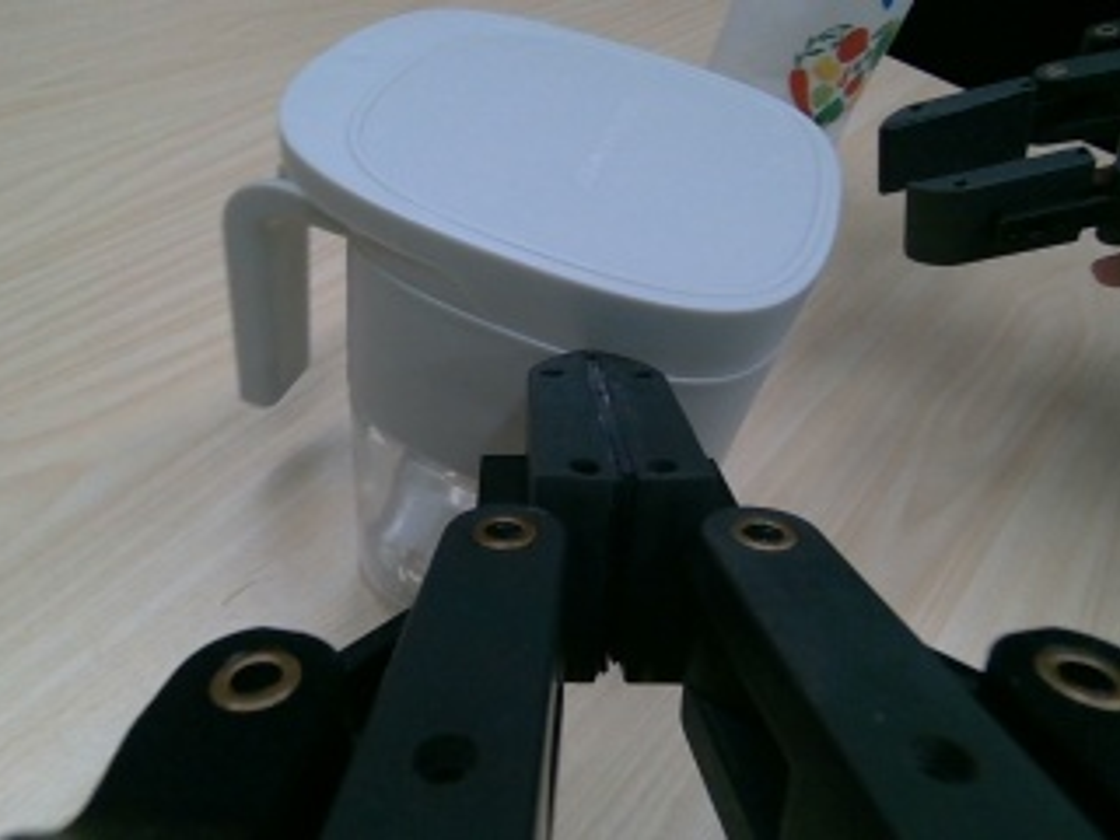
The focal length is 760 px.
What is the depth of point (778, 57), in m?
0.276
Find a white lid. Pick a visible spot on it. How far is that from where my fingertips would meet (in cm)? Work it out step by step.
Where the fingertips would meet: pixel (607, 434), depth ≈ 11.2 cm
White lid: pixel (551, 211), depth ≈ 11.6 cm
Forward = object depth - fingertip depth = 11.6 - 11.2 = 0.4 cm
Right of the fingertips ≈ -0.8 cm
Down from the fingertips ≈ -3.4 cm
Straight-line distance = √(forward² + right² + down²) = √(0.4² + (-0.8)² + (-3.4)²) = 3.5 cm
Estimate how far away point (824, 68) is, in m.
0.278
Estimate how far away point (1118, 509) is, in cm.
24.8
